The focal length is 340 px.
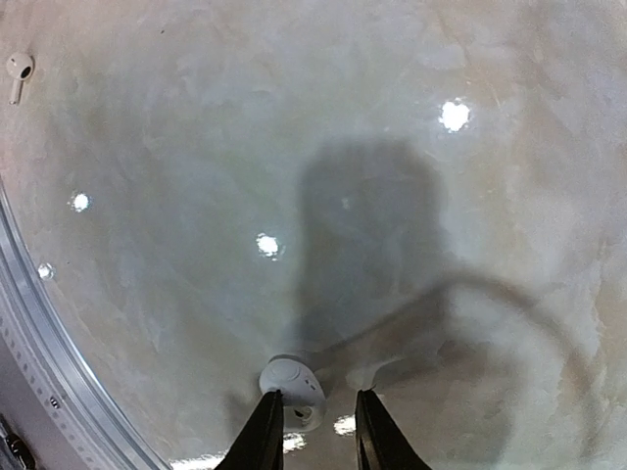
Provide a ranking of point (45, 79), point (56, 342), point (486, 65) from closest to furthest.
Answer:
point (486, 65)
point (45, 79)
point (56, 342)

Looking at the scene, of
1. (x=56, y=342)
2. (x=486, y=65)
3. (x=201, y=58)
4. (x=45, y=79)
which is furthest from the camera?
(x=56, y=342)

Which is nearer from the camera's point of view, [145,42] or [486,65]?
[486,65]

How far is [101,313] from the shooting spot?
13.2 cm

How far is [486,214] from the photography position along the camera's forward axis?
0.08 m

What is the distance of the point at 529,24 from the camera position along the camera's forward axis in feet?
0.22

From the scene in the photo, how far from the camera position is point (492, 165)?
77 millimetres

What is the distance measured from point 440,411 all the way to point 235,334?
0.244 feet

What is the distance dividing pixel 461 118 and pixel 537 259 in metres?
0.04

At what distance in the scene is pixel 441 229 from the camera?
84 mm

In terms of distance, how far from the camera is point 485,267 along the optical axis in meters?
0.08

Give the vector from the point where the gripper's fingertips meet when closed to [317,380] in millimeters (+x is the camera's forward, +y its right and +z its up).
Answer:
(11, 0, 4)

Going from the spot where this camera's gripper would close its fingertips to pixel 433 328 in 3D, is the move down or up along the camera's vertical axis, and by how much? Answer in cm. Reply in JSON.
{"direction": "up", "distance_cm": 2.5}

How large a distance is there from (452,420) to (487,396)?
1.5cm

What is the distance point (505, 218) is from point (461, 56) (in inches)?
1.76

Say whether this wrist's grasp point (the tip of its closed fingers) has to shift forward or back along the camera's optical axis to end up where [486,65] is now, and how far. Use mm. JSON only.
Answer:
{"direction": "back", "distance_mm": 21}

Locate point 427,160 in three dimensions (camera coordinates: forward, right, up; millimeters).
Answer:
(82, 29, 19)

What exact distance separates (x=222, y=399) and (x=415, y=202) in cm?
10.3

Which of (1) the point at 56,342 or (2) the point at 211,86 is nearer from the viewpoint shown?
(2) the point at 211,86

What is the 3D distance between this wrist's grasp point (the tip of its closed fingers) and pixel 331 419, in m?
0.02

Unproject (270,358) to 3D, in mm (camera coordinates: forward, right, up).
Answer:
(107, -15, -42)

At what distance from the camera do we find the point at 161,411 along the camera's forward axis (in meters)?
0.13

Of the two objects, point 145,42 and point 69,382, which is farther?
point 69,382

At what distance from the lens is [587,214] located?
0.234 ft

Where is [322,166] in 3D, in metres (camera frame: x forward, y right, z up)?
(0.090, 0.002, 0.018)

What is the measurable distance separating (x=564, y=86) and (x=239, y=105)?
0.309 feet

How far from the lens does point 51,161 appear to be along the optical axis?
12.6 centimetres
